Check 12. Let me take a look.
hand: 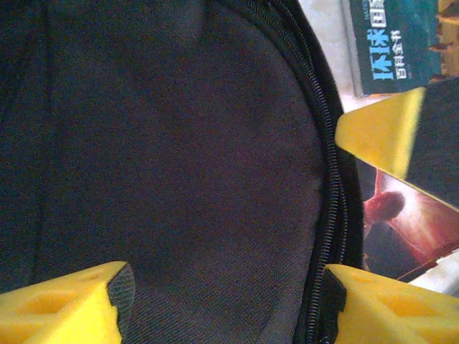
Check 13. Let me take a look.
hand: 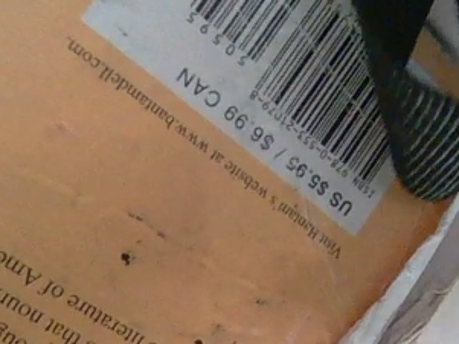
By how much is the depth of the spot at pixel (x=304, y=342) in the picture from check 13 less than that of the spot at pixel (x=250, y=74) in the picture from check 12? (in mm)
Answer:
64 millimeters.
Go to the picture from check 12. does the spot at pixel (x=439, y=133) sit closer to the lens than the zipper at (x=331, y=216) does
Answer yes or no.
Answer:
Yes.
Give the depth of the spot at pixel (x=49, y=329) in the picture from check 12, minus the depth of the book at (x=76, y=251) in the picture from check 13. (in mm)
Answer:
-40 millimeters.
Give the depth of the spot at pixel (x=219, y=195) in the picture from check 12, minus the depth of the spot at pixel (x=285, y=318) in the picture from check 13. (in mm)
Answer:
59 millimeters.
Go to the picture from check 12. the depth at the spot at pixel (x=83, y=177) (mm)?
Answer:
163 millimeters.
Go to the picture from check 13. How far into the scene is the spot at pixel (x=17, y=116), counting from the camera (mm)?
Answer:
93 millimeters.
